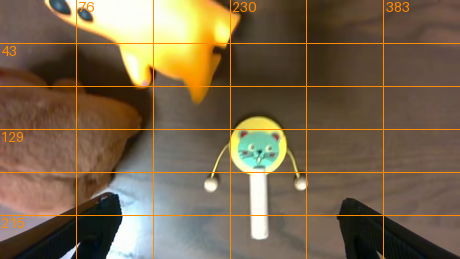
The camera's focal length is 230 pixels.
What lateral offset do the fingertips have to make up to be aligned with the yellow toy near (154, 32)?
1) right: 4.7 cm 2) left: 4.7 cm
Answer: 2
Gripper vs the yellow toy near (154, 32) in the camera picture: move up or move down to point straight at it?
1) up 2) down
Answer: 1
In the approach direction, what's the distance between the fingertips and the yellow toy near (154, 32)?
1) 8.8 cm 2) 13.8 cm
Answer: 1
